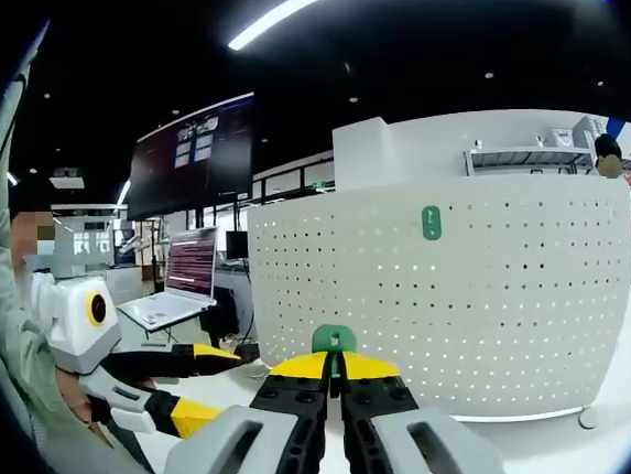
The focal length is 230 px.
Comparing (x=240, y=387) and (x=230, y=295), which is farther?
(x=230, y=295)

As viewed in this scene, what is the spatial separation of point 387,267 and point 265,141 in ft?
12.281

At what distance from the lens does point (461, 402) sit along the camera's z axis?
23.5 cm

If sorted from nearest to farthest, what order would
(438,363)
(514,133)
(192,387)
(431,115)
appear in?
(438,363) < (192,387) < (514,133) < (431,115)

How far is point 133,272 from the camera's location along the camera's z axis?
3066mm

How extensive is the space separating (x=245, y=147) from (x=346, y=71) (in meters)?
2.170

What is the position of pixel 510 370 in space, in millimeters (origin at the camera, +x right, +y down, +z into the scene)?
(268, 186, 197)

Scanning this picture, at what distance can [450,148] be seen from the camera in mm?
2261

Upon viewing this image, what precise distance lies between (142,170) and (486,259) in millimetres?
1052

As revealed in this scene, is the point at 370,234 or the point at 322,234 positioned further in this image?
the point at 322,234

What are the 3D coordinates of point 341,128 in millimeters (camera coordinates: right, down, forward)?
(350, -1509, 2981)

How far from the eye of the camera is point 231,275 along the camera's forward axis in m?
2.580

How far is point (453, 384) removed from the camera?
0.812 ft

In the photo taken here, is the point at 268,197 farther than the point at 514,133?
Yes

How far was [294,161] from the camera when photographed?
419.5 centimetres

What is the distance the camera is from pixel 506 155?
1.614m

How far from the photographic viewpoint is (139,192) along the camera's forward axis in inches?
27.91

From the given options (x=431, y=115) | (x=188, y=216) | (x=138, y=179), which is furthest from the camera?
(x=188, y=216)

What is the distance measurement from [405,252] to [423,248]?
2.5 centimetres

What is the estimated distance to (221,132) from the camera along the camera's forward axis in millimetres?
632

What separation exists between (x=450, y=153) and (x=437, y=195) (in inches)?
102.82

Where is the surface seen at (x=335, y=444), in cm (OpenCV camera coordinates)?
(2.3, 30.1, 23.8)

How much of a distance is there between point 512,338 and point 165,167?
1002 millimetres
